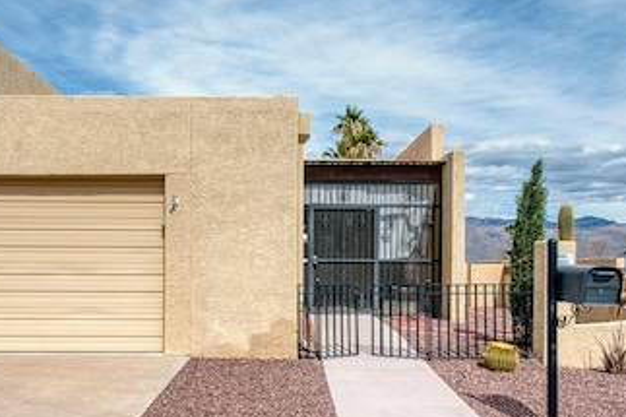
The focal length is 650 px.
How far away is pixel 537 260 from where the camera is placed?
958 centimetres

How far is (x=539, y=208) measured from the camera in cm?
1171

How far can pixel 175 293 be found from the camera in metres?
9.25

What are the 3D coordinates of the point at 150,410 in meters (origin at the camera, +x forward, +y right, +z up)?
(6.44, -1.68, -2.07)

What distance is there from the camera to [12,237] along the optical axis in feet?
30.8

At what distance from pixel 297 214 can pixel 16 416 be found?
197 inches

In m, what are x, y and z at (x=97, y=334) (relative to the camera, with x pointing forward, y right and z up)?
(9.37, -3.20, -1.88)

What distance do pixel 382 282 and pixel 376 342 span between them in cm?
434

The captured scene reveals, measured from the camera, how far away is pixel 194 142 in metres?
9.45

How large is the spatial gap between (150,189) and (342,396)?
14.1 feet

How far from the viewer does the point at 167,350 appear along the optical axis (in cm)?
925

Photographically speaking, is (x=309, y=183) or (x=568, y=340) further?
(x=309, y=183)

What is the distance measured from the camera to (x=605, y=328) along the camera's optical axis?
937cm

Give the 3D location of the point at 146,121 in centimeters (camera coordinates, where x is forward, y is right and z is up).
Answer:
(941, -242, 124)

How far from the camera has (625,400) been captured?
290 inches

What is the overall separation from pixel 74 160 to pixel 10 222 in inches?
53.9

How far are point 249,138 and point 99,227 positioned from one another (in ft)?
8.45

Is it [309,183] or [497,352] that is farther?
[309,183]

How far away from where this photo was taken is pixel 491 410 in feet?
22.6

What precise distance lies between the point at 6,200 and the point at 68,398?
3895 millimetres
